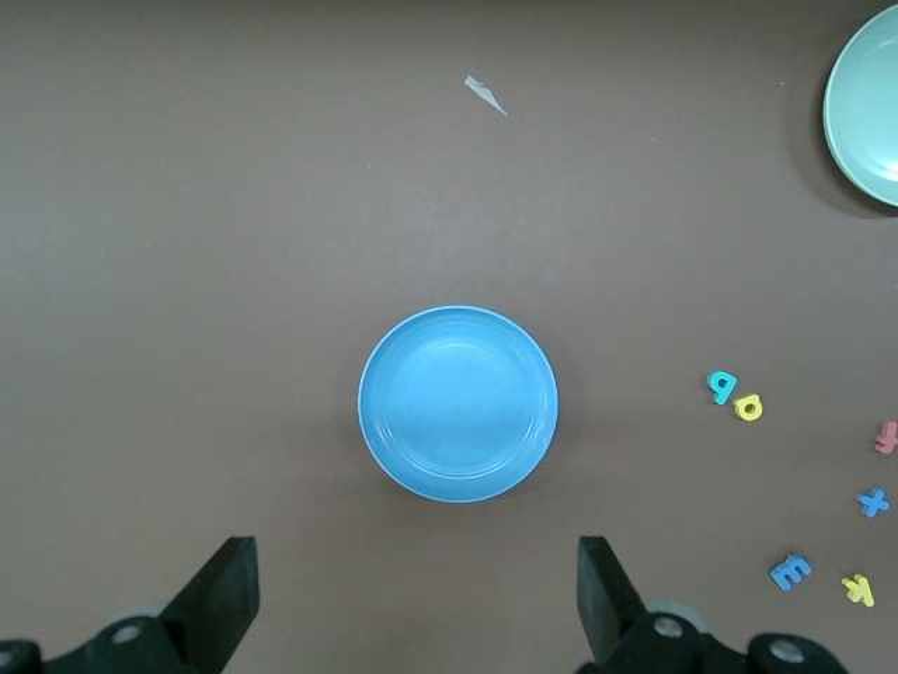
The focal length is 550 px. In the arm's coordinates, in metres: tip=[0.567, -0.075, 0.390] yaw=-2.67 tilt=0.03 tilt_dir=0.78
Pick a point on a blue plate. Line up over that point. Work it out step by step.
Blue plate: at (456, 389)
Where the gripper would land: (455, 366)
Error right in the image ≈ 0.002 m
Error up in the image ≈ -0.023 m
Image right, in the arm's axes = (cos(yaw), sin(yaw)) = (cos(-2.67), sin(-2.67)) = (-0.891, -0.454)
Image up, in the arm's axes = (-sin(yaw), cos(yaw)) = (0.454, -0.891)
Move = error right × image right + error up × image up = 0.002 × (-0.891, -0.454) + (-0.023) × (0.454, -0.891) = (-0.012, 0.020) m
Goal = tip + move = (0.567, -0.075) + (-0.012, 0.020) = (0.555, -0.055) m
Distance to move = √((-0.012)² + 0.020²) = 0.023 m
Lined up already (within 0.02 m)? 0.023 ≥ 0.02, so no
